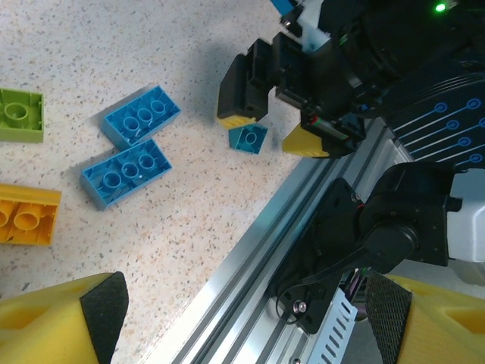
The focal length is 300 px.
**Question:** End effector frame, image vertical: up or down toward the green brick @ 20,108?
**Answer:** Up.

**Question:** What is the depth gap between the gripper fingertips and the blue brick @ 114,178, along the approach direction only, in centimetres?
**Answer:** 13.5 centimeters.

**Question:** left or right of the gripper, the blue brick @ 114,178?
**Answer:** Left.

**Question:** How far sideways must you move the gripper to be aligned with the green brick @ 20,108, in centimetres?
**Answer:** 16.1 centimeters to the left.

**Question:** 20 centimeters forward along the gripper axis — would that still leave it short of the green brick @ 20,108?
**Answer:** No.

